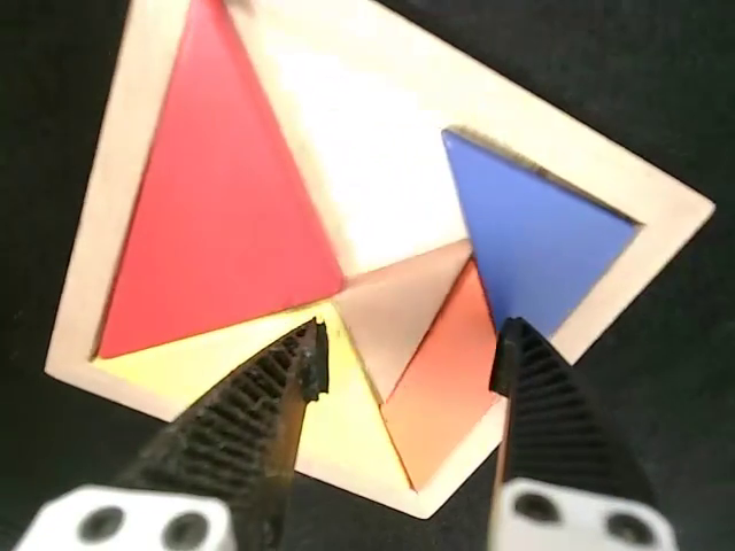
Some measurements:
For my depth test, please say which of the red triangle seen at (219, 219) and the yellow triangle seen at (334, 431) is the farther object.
yellow triangle
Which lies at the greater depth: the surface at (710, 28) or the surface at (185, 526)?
surface at (710, 28)
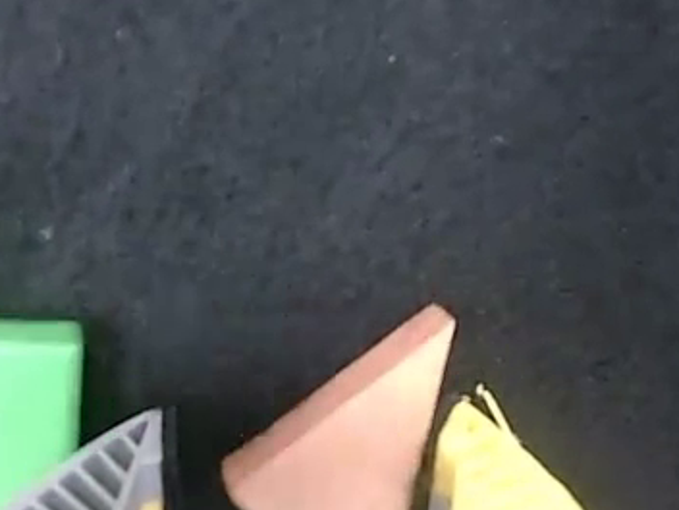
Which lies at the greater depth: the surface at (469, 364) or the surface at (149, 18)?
surface at (469, 364)
